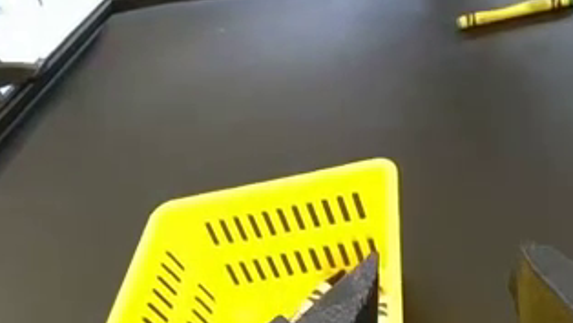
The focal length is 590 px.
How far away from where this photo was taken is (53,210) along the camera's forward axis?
1.393 feet

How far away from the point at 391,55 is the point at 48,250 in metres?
0.261

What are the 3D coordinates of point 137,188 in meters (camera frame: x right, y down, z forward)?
(-0.096, 0.018, 0.410)

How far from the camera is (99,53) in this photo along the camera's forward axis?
0.616m

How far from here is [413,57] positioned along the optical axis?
413mm

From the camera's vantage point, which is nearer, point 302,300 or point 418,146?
point 302,300

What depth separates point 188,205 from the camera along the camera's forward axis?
27.4cm

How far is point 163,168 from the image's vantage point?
417mm

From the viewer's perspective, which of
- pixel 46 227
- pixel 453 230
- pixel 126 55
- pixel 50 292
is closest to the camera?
pixel 453 230

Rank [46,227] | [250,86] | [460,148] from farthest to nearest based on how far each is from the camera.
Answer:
[250,86] → [46,227] → [460,148]

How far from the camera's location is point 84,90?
0.558 meters

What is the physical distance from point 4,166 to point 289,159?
253mm

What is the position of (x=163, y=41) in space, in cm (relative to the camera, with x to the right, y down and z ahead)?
(-11.4, -11.4, 58.5)

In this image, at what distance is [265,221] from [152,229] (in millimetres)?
49

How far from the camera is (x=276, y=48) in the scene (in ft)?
1.630

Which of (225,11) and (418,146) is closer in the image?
(418,146)

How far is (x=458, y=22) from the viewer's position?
421mm

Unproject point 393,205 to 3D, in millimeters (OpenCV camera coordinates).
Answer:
(42, 17, 226)

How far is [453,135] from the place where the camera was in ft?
1.098

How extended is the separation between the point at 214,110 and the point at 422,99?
0.529ft

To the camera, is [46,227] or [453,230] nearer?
[453,230]

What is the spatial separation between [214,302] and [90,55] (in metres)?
0.406
